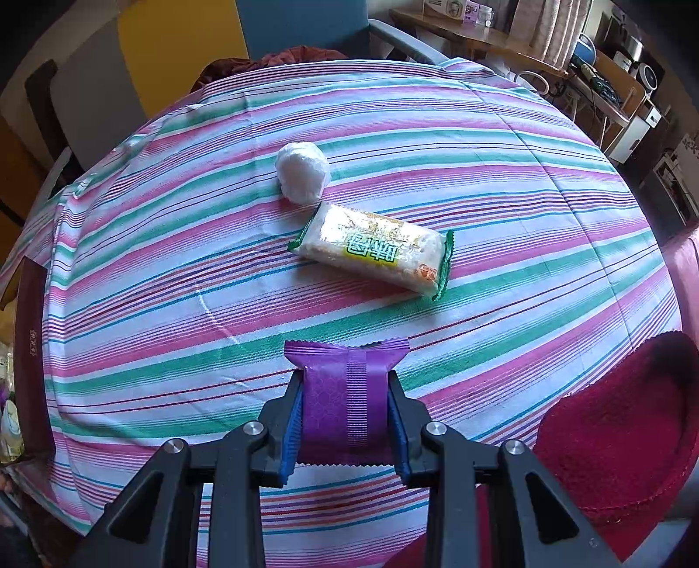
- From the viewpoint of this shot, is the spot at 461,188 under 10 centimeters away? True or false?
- False.
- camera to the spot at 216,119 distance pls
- 26 centimeters.
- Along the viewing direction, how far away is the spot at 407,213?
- 20 centimeters.
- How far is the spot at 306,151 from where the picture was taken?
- 19 centimeters.
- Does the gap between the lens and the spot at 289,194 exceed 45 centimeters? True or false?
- False.
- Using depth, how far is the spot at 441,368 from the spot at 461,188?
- 16 centimeters.
